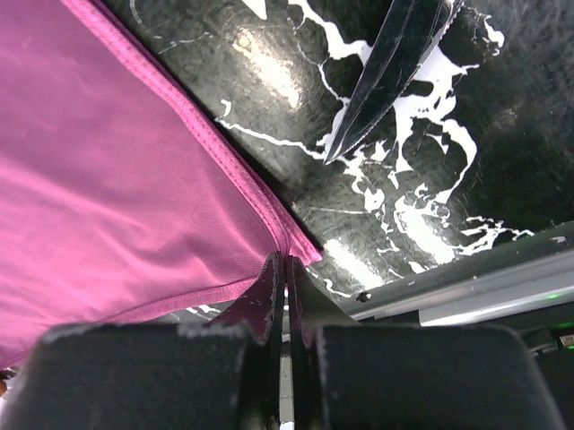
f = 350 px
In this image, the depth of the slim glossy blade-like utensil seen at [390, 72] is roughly 10.7 centimetres.
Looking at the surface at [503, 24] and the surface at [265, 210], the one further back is the surface at [265, 210].
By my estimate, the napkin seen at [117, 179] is 16.7 centimetres from the camera.
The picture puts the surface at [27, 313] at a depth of 29.9 centimetres.
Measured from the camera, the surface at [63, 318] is 28.9 centimetres away.
